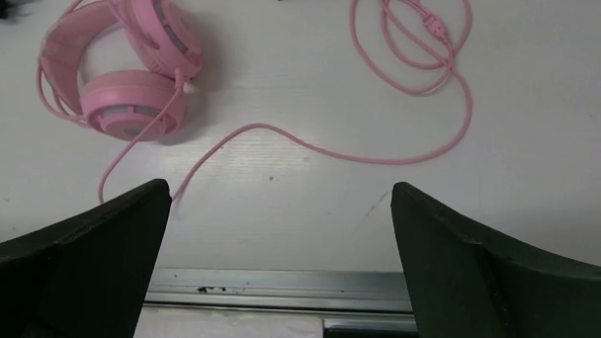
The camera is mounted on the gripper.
**Question:** Of two statements, 'the headphones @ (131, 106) is left of the centre' and 'the headphones is right of the centre', which is false, the first or the second?
[A] the first
[B] the second
**Answer:** B

**Question:** If one sentence says the earcup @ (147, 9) is not left of centre and another says the earcup is not right of centre, which sentence is correct, the second or the first?
[A] the second
[B] the first
**Answer:** A

**Question:** With x growing to the right, is centre_x minus the earcup's x less than zero?
[A] no
[B] yes
**Answer:** A

